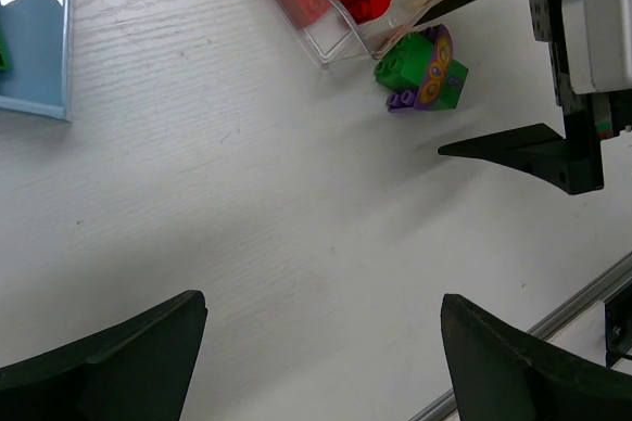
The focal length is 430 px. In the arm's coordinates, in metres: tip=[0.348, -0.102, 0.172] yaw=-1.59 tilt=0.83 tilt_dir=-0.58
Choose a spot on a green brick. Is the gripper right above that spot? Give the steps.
Green brick: pixel (401, 71)
Spot straight below the gripper: (209, 235)
Error right in the image ~ 0.129 m
Error up in the image ~ 0.110 m
Image right, in the arm's axes = (cos(yaw), sin(yaw)) = (cos(-1.59), sin(-1.59)) = (-0.019, -1.000)
Image up, in the arm's axes = (-sin(yaw), cos(yaw)) = (1.000, -0.019)
Move = error right * image right + error up * image up = 0.129 * (-0.019, -1.000) + 0.110 * (1.000, -0.019) = (0.108, -0.131) m
New position = tip + move = (0.348, -0.102) + (0.108, -0.131) = (0.456, -0.233) m
Distance to move = sqrt(0.108**2 + (-0.131)**2) = 0.170 m
Lined up (within 0.02 m)? 0.170 >= 0.02, so no
